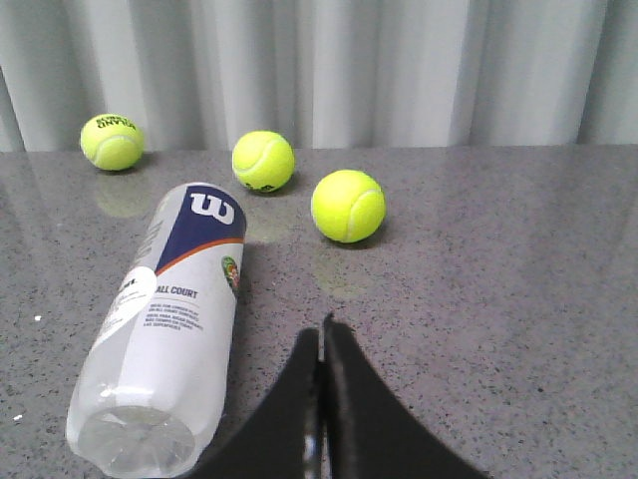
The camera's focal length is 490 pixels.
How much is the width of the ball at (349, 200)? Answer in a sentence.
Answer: To fit around the ball at (349, 200), the fingers should spread 6.6 centimetres.
